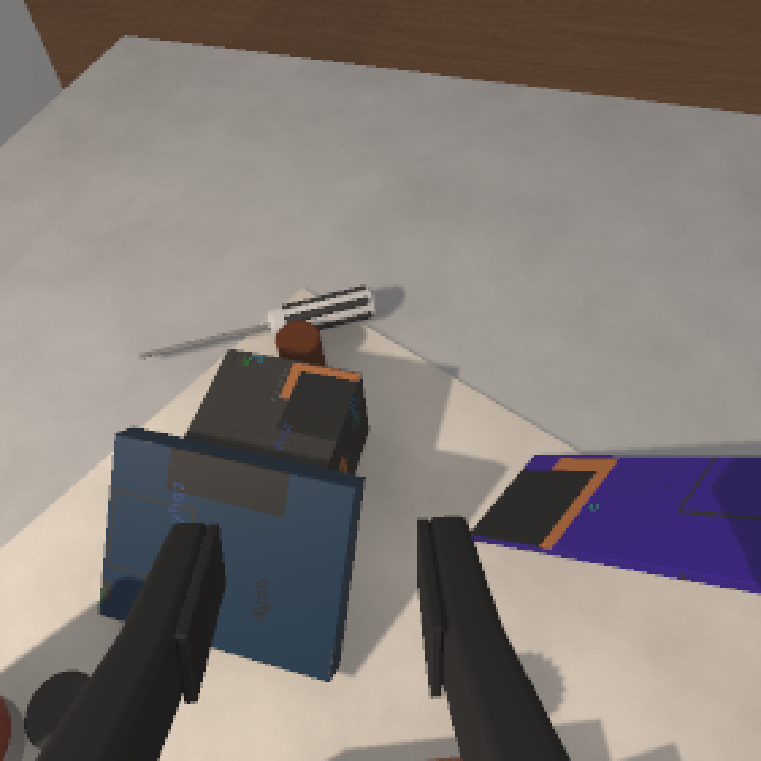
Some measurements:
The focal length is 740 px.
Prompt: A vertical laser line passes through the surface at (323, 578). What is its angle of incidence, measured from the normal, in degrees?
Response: 46°.

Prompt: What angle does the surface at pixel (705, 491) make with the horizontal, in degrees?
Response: 47°.

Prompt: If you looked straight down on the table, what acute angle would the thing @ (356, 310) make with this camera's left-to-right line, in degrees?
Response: 15°.

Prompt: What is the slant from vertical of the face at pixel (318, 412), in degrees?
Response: 90°.

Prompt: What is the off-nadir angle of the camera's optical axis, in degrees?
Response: 36°.

